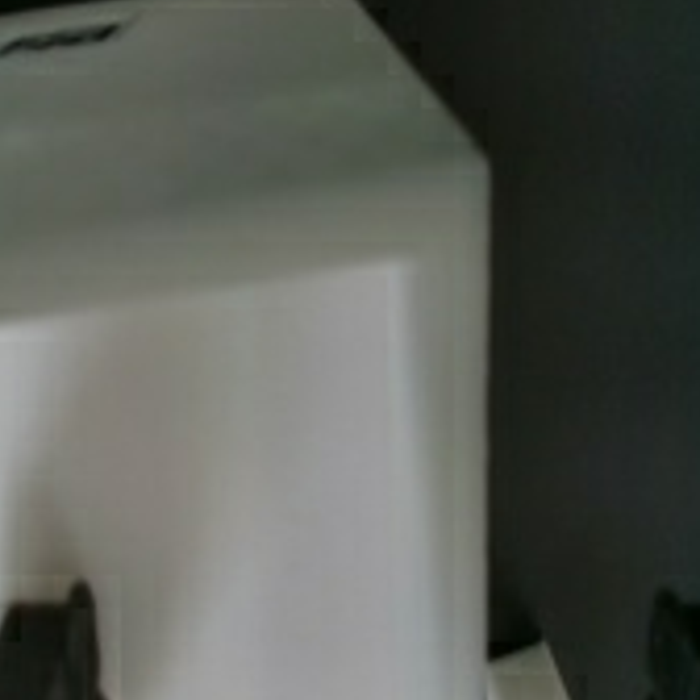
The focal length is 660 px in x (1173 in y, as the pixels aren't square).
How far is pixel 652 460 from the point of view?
21.0cm

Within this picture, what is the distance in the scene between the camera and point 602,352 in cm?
20.0

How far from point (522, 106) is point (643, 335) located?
0.057 meters

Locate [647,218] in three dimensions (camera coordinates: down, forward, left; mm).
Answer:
(-21, 193, -86)

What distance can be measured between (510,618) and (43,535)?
15.4 cm

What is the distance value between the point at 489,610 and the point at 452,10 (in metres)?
0.106

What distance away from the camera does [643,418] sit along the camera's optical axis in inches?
8.12

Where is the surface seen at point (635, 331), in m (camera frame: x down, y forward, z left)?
(-0.003, 0.200, -0.085)

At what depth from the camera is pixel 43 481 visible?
98mm

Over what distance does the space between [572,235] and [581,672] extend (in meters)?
0.085

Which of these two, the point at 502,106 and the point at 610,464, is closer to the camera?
the point at 502,106

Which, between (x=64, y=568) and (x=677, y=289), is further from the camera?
(x=677, y=289)

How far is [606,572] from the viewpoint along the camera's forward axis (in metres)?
0.216

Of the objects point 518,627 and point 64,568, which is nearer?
point 64,568

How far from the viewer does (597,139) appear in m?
0.186

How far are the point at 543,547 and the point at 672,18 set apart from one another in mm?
95

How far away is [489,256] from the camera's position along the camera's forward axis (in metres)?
0.189

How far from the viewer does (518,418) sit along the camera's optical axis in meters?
0.200

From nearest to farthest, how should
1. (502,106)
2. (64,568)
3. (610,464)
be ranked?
1. (64,568)
2. (502,106)
3. (610,464)

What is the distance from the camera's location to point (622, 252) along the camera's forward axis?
0.194 metres

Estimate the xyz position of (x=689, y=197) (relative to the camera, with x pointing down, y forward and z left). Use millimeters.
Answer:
(-25, 193, -98)

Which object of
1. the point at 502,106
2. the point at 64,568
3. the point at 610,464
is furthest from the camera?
the point at 610,464

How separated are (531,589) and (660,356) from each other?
5.6cm
